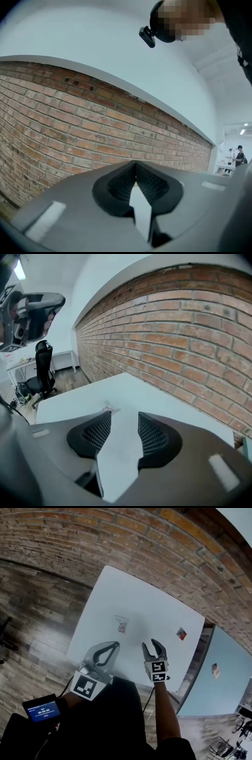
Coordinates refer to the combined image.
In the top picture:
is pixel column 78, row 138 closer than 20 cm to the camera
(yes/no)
no
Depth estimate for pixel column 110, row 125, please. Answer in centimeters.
45 cm
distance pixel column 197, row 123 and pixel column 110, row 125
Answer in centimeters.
90 cm
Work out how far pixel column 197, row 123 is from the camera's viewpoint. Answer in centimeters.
61 cm
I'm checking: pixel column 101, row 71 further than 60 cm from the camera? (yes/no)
no
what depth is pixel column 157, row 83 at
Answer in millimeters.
419 mm
